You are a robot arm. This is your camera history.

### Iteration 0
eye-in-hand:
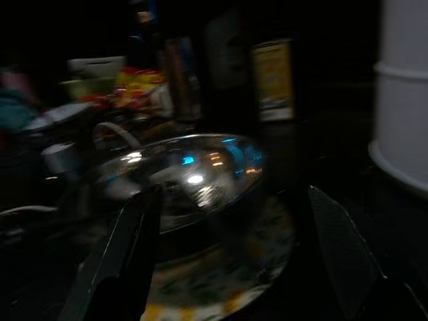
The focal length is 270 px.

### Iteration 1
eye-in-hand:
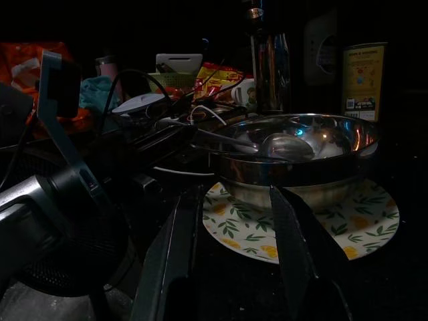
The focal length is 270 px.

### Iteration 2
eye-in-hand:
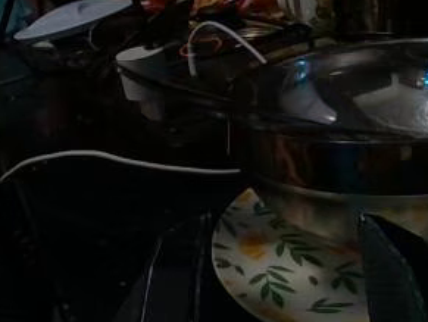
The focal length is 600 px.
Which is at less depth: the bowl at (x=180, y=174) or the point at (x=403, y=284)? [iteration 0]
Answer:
the point at (x=403, y=284)
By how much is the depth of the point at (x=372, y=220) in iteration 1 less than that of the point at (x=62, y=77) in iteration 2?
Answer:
20.0 inches
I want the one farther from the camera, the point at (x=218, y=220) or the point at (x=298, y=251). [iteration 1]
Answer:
the point at (x=218, y=220)
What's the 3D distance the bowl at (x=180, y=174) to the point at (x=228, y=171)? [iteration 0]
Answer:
about 1.9 inches
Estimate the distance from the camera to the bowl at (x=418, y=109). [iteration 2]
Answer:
about 11.6 inches
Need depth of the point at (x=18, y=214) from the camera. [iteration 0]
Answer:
about 14.3 inches
